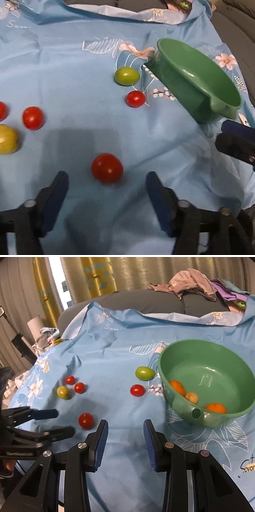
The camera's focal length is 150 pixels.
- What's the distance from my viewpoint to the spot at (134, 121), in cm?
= 21
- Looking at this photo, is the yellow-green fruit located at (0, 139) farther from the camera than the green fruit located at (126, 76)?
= No
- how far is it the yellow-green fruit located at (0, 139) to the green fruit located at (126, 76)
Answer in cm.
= 20
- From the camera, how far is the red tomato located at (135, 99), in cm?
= 22
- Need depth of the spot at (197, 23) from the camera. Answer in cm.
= 57
